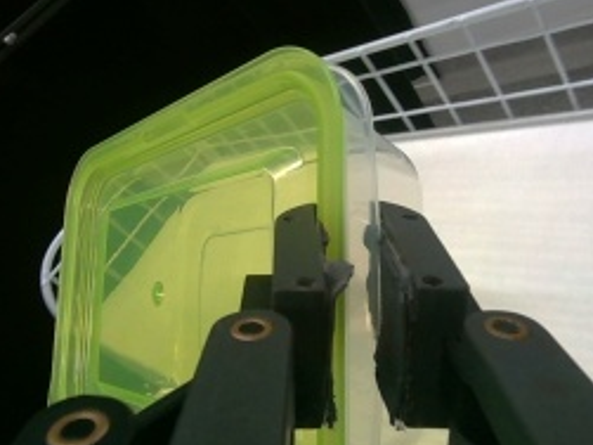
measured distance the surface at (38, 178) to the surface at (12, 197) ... 6.6 centimetres
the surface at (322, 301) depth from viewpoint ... 8.0 centimetres
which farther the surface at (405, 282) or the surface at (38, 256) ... The surface at (38, 256)
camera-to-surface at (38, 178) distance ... 110.9 centimetres
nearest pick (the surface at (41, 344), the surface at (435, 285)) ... The surface at (435, 285)
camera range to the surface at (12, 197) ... 107.7 centimetres
